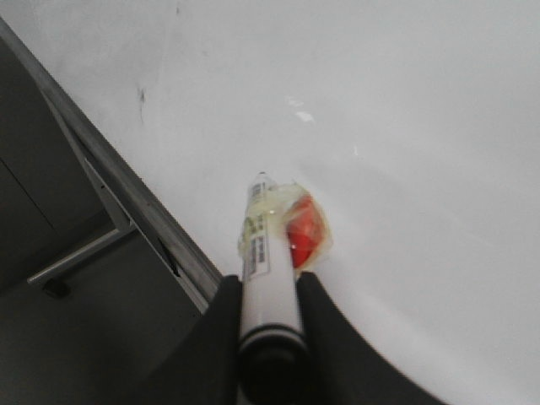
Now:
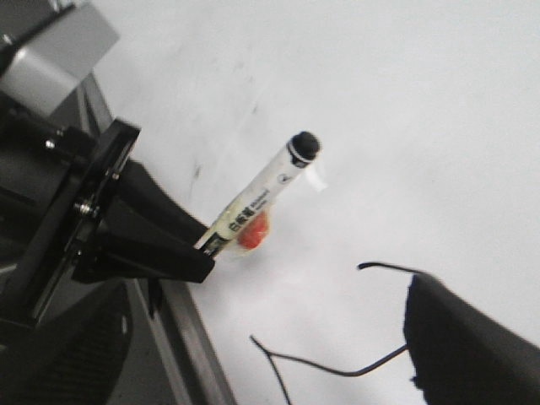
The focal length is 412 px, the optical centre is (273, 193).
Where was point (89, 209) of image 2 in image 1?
moved
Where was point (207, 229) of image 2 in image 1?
moved
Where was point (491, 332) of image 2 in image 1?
on the gripper
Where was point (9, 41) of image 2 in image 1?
moved
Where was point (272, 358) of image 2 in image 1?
hidden
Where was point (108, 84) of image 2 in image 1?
[41, 46]
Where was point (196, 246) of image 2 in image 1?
moved
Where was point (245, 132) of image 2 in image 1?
[176, 35]
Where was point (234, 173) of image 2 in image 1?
[176, 81]
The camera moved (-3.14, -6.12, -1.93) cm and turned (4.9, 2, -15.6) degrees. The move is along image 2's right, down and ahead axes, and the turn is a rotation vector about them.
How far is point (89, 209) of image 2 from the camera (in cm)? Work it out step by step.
In image 1: it moved, so can't triangulate
Estimated depth ≈ 20.0 cm
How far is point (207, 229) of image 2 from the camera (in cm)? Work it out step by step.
In image 1: it moved, so can't triangulate
Estimated depth ≈ 24.3 cm
